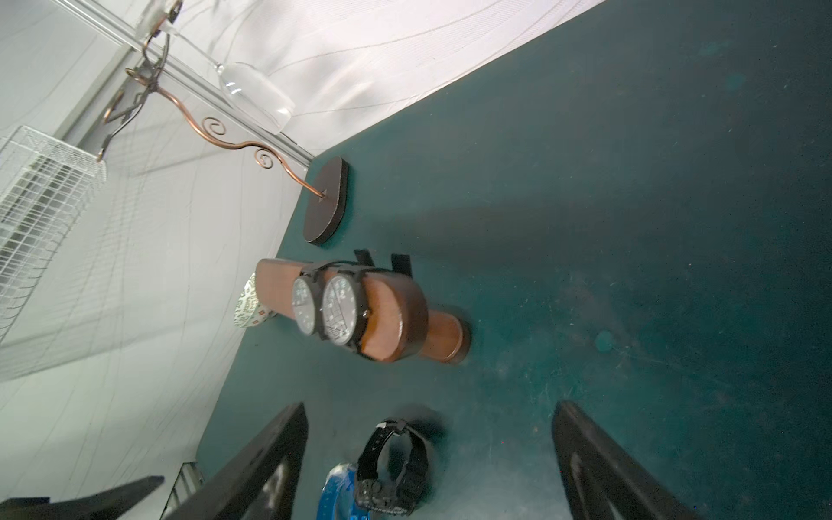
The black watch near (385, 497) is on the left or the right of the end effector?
Left.
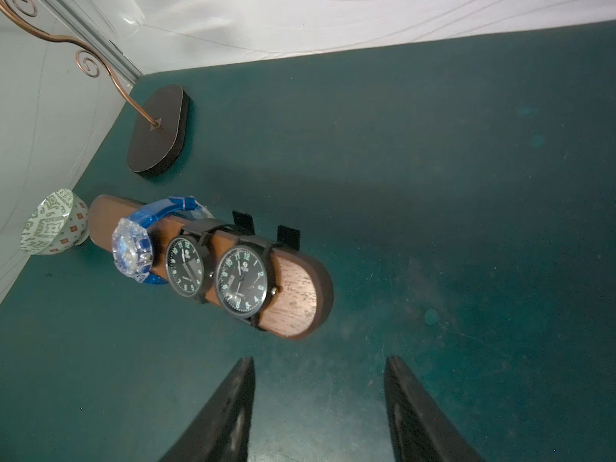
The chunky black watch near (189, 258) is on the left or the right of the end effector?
Left.
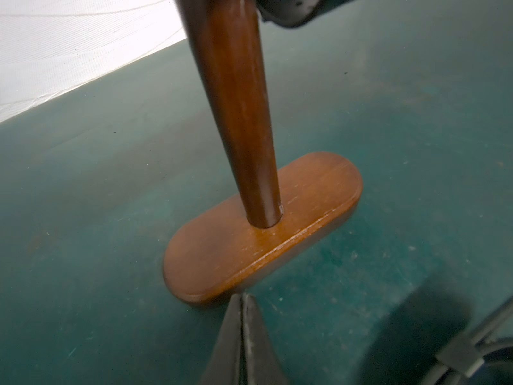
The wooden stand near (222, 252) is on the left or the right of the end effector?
Left.
